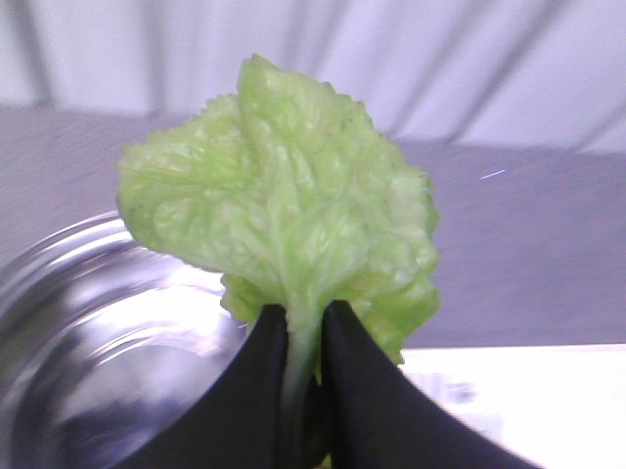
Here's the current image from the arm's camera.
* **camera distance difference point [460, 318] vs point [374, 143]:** 36 cm
